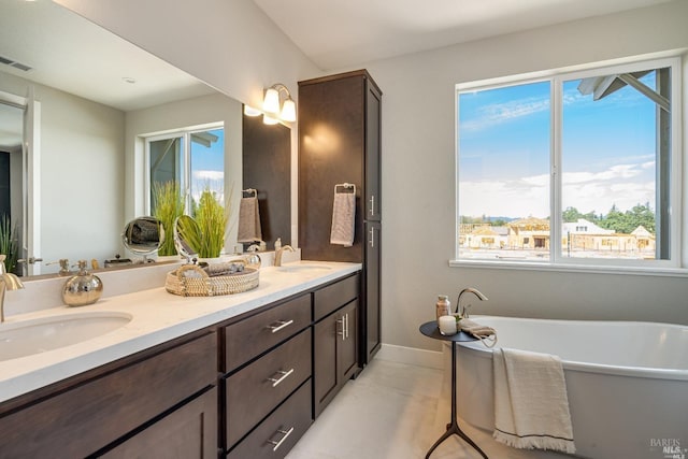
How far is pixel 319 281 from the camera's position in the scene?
68.7 inches

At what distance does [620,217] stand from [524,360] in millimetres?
1557

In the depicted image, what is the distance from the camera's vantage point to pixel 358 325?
2365 millimetres

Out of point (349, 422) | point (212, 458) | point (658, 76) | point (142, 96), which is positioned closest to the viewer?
point (212, 458)

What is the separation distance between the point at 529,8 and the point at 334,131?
1.57 metres

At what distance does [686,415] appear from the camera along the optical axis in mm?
1348

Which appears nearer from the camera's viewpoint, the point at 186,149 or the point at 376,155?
the point at 186,149

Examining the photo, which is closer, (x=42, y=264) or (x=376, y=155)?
(x=42, y=264)

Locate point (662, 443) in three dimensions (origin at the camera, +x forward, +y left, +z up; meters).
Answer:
(1.37, -1.40, -0.94)

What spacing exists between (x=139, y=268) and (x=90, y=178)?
0.41 metres

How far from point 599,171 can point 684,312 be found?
1.08 meters

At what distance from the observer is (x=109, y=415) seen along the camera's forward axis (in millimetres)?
745

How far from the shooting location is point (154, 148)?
1.43 metres

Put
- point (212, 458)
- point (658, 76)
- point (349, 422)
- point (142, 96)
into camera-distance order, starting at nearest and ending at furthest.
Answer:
point (212, 458)
point (142, 96)
point (349, 422)
point (658, 76)

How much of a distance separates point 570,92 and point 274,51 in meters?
2.28

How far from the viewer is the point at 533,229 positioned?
2.50 meters

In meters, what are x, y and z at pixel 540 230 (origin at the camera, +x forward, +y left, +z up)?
(2.48, -1.56, -0.01)

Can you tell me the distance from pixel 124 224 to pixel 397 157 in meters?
2.10

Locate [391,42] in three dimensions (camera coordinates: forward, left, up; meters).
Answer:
(2.55, -0.39, 1.53)

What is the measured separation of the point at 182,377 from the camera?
936 millimetres

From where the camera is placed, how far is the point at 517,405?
153cm

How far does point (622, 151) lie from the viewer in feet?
7.53

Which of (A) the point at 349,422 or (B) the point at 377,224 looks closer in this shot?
(A) the point at 349,422
